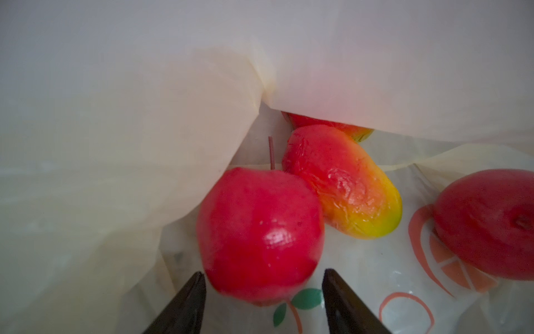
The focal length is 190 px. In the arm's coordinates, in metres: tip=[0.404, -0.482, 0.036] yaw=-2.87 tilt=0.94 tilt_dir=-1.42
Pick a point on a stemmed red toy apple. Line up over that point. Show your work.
Stemmed red toy apple: at (259, 231)
Where the gripper would land: (264, 279)
Offset right in the image ≈ -0.007 m
Offset up in the image ≈ 0.017 m
Image right, in the arm's axes = (cos(yaw), sin(yaw)) = (cos(-2.87), sin(-2.87)) = (-0.963, -0.268)
Image up, in the arm's axes = (-sin(yaw), cos(yaw)) = (0.268, -0.963)
Move = offset right × image right + offset up × image up = -0.007 × (-0.963, -0.268) + 0.017 × (0.268, -0.963) = (0.011, -0.014) m
Target = tip + move = (0.404, -0.482) + (0.011, -0.014) = (0.415, -0.496) m
Length of the move = √(0.011² + (-0.014)²) = 0.018 m
Already lined up (within 0.02 m)? 0.018 < 0.02, so yes
